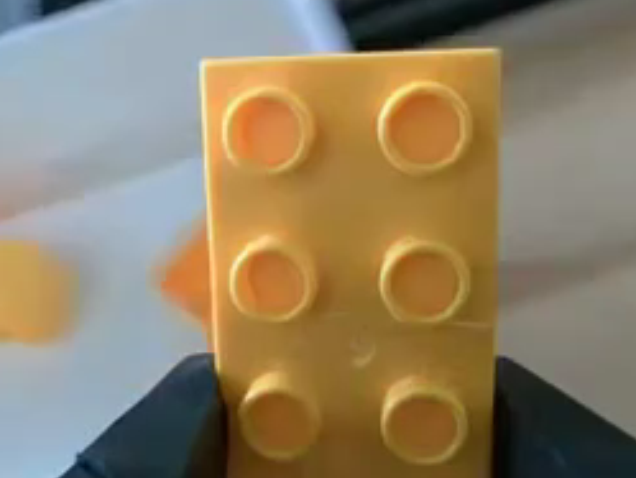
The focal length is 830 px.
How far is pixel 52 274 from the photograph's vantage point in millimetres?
247

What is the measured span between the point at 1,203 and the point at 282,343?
7.88 inches

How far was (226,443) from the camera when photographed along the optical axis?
3.63 inches

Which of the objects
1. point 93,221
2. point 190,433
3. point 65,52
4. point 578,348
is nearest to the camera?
point 190,433

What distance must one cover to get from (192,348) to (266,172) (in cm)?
17.6

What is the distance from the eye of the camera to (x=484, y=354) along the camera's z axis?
9.0 centimetres

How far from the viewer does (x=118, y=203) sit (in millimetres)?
272

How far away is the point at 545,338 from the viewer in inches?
9.86

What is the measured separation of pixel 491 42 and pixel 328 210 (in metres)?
0.217

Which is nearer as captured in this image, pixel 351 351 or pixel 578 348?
pixel 351 351

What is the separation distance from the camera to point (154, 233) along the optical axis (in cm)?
26.8

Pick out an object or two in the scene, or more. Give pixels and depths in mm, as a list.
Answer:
- eight-stud yellow block [351, 305]: 90 mm

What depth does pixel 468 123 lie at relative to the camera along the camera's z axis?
8.5 cm

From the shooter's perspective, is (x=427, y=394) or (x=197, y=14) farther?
(x=197, y=14)

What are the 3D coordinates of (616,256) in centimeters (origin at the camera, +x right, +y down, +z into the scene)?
(9.1, 0.6, 25.8)

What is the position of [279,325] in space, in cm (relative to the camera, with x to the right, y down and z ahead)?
(-0.4, 1.0, 9.0)

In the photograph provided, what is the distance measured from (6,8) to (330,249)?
1.381 meters

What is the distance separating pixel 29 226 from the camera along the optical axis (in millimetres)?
272
